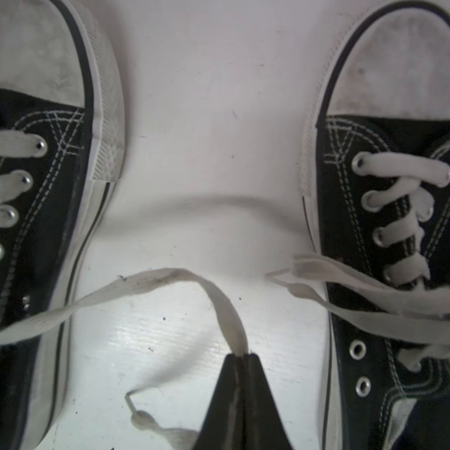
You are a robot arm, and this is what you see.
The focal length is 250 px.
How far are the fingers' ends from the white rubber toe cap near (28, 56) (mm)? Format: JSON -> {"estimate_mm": 154}
